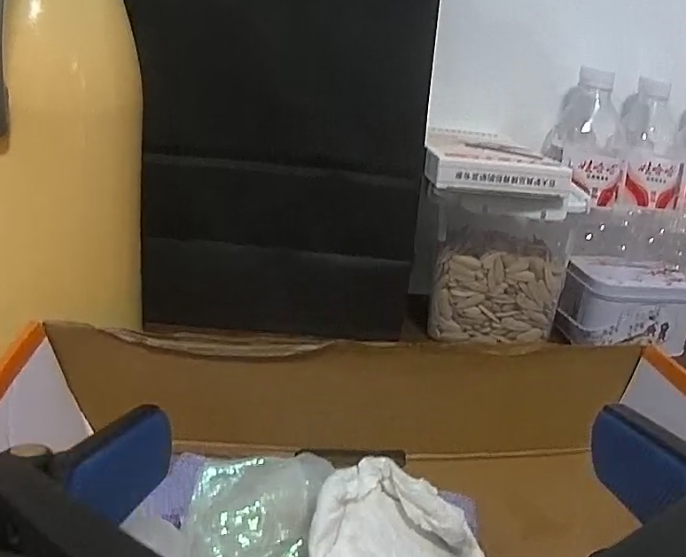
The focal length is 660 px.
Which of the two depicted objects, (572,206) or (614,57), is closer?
(572,206)

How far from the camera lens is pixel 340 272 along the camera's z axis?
1.599 feet

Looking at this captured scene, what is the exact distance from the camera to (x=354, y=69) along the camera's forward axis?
446 mm

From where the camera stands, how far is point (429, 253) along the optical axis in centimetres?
51.5

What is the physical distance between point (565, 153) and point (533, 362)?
0.274 metres

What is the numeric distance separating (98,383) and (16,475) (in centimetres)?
24.3

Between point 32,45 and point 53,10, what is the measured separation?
24mm

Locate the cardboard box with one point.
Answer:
(343,390)

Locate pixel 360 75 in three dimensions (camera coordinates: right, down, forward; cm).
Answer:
(1.1, -14.1, 44.7)

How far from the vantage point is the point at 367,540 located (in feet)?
0.581

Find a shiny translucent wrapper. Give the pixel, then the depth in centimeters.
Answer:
[250,519], 18.0 centimeters

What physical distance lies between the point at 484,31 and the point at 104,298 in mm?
392

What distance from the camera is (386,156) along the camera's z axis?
1.515ft

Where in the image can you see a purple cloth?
[183, 475]

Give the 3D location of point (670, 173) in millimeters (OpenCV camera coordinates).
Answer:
(296, -94, 543)

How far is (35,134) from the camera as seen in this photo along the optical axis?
315 millimetres

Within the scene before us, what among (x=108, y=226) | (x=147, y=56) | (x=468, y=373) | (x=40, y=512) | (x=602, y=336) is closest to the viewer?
(x=40, y=512)

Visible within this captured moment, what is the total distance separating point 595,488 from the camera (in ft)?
1.070

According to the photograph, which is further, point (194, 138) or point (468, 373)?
point (194, 138)

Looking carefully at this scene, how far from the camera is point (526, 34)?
549mm
